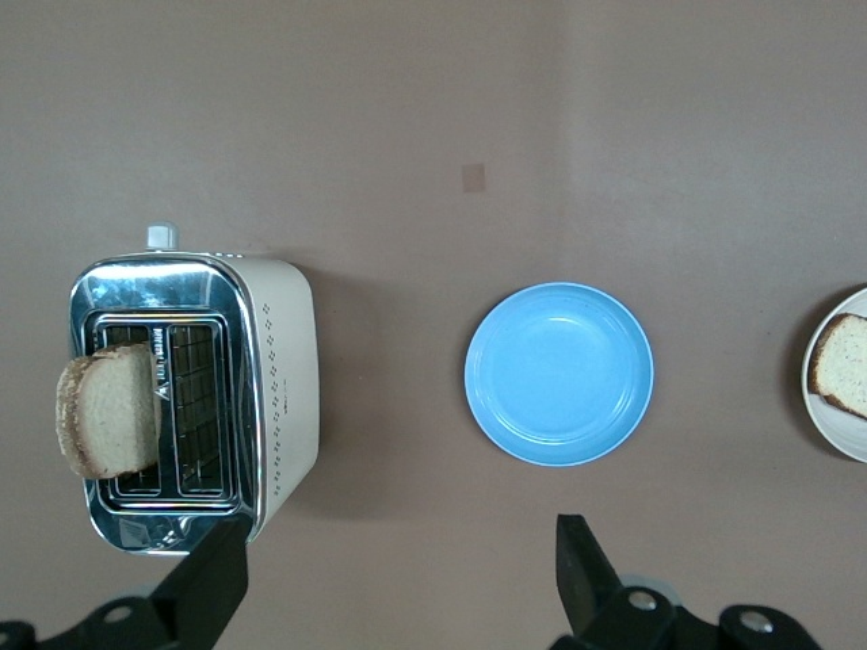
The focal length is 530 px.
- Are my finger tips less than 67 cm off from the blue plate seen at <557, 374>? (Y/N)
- Y.
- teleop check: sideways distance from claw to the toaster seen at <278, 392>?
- 0.127 m to the left.
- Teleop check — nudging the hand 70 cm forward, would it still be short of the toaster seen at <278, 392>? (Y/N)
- N.
